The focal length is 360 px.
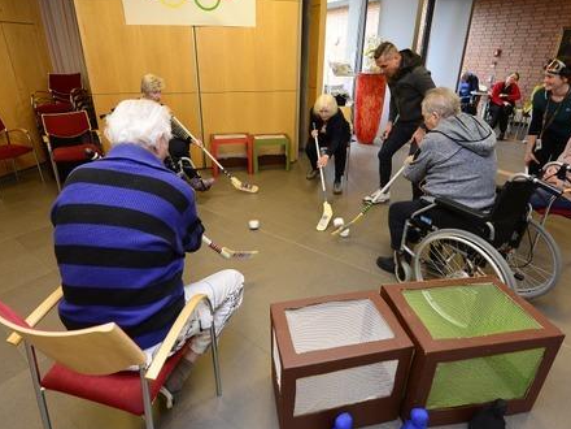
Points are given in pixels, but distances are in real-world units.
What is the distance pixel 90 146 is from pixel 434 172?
139 inches

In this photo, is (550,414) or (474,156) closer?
(550,414)

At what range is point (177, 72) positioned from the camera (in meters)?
4.08

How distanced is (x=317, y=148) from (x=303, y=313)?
2.63 meters

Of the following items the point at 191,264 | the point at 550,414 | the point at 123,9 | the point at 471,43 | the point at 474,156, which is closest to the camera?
the point at 550,414

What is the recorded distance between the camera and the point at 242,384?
1.73 meters

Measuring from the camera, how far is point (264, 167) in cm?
472

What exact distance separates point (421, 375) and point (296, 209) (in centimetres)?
224

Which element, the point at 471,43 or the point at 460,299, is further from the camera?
the point at 471,43

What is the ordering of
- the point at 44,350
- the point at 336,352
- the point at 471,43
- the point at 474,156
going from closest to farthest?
the point at 44,350 → the point at 336,352 → the point at 474,156 → the point at 471,43

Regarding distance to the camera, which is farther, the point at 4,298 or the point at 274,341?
the point at 4,298

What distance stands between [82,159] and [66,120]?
1.60ft

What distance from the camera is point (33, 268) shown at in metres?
2.57

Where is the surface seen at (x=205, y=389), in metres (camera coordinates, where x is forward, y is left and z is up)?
(1.70, 0.37, -0.80)

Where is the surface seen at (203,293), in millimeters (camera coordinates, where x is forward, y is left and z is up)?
(1371, 309, -292)

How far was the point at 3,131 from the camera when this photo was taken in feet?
13.3

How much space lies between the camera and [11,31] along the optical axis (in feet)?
13.5

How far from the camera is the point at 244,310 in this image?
2.19m

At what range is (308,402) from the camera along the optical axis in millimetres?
1402

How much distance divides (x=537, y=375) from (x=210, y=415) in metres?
1.37

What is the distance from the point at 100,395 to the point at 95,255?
1.48 feet

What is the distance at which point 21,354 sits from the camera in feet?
6.14

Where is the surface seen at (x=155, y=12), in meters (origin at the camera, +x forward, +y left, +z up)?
(3.78, 1.40, 2.17)
